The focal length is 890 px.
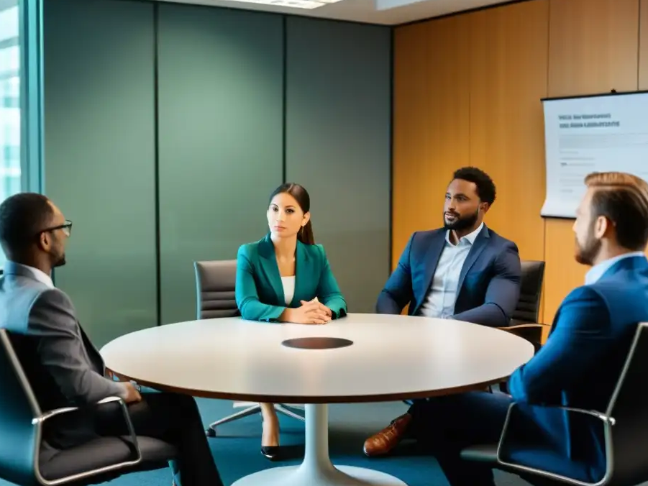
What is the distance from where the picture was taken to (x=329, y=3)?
6.86 m

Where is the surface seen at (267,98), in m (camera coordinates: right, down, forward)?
(-0.47, -1.21, 7.46)

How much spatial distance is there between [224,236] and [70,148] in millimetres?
1433

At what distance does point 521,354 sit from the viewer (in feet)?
11.7

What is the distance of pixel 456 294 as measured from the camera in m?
4.78

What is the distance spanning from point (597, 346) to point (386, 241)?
17.9 feet

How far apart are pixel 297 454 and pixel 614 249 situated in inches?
94.5

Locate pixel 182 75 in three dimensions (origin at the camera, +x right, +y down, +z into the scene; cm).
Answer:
(-111, -131, 701)

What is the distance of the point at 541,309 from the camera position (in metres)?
6.73

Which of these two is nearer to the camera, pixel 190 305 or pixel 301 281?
pixel 301 281

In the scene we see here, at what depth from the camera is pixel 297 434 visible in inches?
204

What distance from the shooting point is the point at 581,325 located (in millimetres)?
2814

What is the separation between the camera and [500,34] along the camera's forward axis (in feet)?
23.1

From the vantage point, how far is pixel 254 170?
7.42 meters

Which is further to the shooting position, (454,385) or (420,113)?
(420,113)

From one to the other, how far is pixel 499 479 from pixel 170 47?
13.9 ft

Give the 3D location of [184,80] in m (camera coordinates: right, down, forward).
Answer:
(-1.09, -1.28, 7.03)

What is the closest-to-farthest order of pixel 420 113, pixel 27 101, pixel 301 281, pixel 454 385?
1. pixel 454 385
2. pixel 301 281
3. pixel 27 101
4. pixel 420 113

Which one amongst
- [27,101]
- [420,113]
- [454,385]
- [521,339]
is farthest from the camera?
[420,113]

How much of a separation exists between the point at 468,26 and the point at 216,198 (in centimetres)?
249

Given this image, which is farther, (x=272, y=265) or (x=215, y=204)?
(x=215, y=204)

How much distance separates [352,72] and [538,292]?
3612mm

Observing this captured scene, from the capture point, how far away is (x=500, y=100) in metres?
7.09
